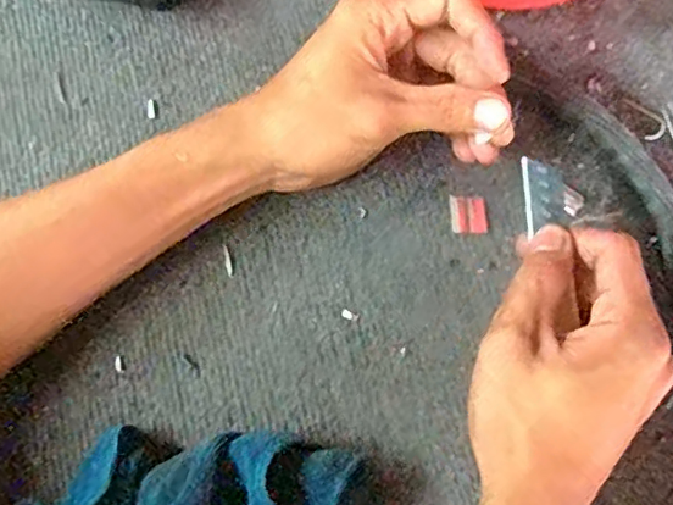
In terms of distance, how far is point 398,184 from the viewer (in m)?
0.366

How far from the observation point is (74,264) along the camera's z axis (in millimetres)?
324

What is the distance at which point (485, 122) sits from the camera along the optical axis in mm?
308

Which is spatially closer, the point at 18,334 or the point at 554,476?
the point at 554,476

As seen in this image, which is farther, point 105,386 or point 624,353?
point 105,386

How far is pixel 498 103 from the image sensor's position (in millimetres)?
303

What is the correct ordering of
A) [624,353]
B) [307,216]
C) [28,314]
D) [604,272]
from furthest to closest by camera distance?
[307,216] > [28,314] > [604,272] > [624,353]

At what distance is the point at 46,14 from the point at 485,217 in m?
0.277

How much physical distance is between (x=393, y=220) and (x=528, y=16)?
0.470 feet

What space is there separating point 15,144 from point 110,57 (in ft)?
0.234

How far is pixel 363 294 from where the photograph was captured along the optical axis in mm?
353

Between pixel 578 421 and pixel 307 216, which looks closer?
pixel 578 421

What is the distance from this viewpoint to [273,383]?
0.346 metres

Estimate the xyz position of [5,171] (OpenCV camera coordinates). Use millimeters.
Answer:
(-181, -44, 387)

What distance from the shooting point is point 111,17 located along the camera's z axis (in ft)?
1.318

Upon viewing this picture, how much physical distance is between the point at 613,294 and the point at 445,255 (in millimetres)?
100

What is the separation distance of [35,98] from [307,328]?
204mm

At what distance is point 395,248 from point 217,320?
0.326 ft

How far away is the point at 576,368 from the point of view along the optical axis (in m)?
0.259

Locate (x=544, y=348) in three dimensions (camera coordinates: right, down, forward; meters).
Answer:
(0.083, 0.038, 0.267)

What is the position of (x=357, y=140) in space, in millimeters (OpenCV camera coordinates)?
(10, -52, 316)

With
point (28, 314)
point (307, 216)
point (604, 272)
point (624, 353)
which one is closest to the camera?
point (624, 353)

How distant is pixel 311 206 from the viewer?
367mm
